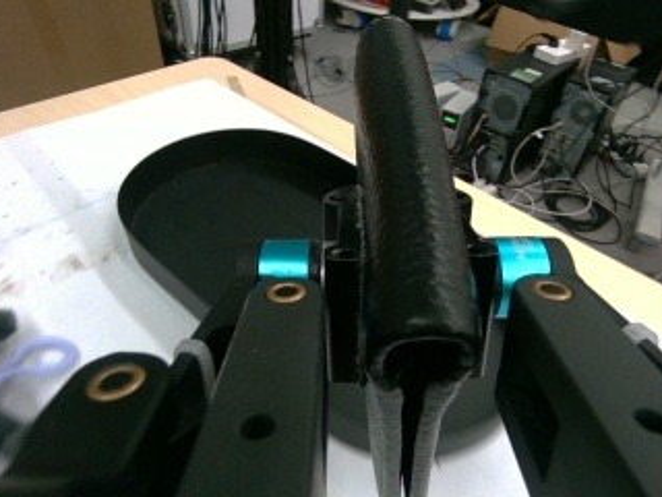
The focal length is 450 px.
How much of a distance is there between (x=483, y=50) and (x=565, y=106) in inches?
47.56

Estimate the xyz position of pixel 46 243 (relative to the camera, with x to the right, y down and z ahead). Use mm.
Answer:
(-188, -3, 308)

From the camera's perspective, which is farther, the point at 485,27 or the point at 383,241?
the point at 485,27

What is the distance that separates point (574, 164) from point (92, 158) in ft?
4.936

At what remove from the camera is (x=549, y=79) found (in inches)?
51.69

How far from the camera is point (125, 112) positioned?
17.37 inches

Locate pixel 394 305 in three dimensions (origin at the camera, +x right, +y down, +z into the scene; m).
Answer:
(0.010, 0.009, 0.070)

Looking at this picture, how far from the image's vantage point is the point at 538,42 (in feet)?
4.806

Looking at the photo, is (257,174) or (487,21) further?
(487,21)

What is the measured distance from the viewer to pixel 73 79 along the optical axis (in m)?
1.362

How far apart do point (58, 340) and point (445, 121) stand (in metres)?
1.520

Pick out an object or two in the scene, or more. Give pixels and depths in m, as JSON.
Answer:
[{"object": "slim black leather-look case", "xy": [414, 208], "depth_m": 0.080}]

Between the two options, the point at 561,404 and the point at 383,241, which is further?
the point at 383,241

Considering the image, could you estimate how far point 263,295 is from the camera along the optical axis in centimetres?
7.7

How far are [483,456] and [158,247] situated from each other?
0.771ft

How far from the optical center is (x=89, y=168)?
372 mm

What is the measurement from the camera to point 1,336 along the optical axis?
0.771 feet

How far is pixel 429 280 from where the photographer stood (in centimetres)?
7.1
